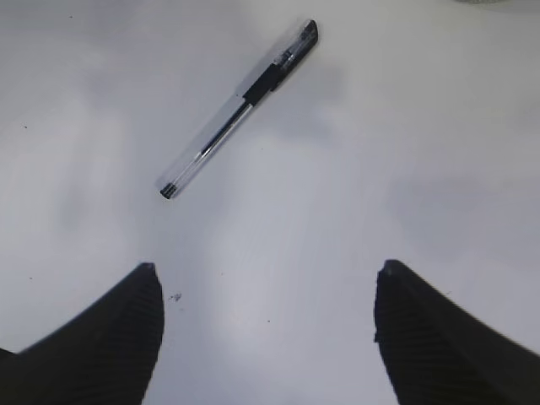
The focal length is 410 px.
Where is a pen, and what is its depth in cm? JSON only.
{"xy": [305, 41], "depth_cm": 27.1}
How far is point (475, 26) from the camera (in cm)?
28.9
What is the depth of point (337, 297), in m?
0.291
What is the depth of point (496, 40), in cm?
29.2
